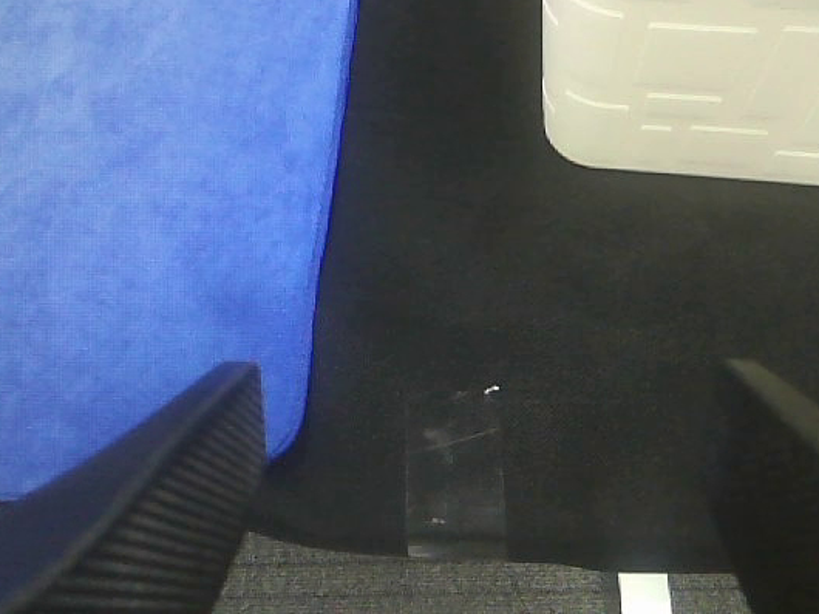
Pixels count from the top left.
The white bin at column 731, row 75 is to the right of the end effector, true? yes
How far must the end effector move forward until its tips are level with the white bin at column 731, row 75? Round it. Roughly 27 cm ahead of the tips.
